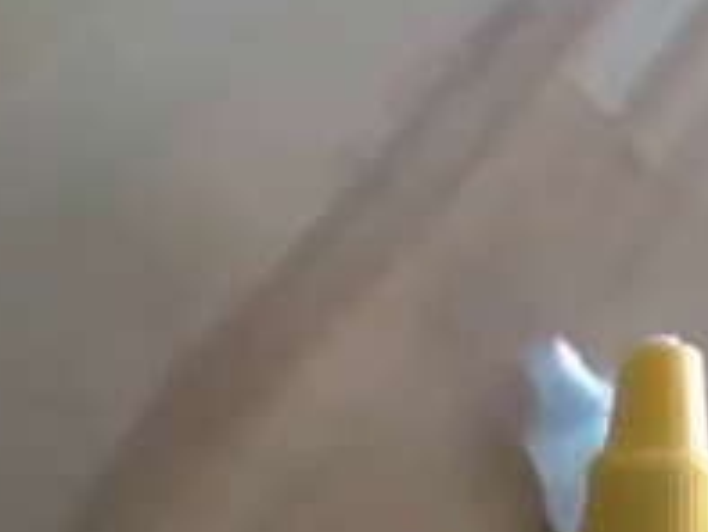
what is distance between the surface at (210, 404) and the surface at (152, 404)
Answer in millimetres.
6
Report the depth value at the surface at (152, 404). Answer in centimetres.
14
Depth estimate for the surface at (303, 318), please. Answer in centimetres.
14
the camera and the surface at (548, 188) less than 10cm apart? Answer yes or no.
no
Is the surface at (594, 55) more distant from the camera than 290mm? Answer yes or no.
no
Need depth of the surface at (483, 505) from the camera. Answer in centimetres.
15
